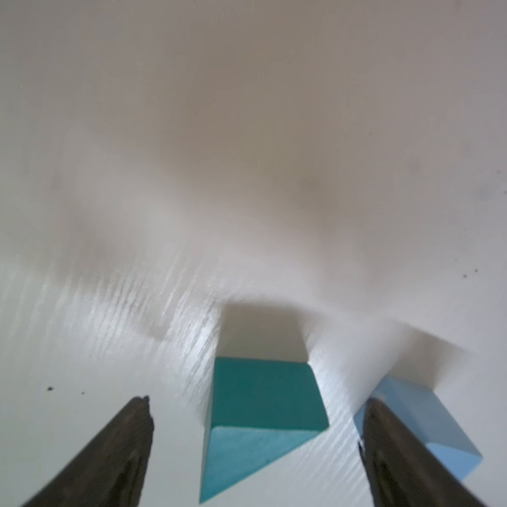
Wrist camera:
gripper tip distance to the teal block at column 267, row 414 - 0.5 centimeters
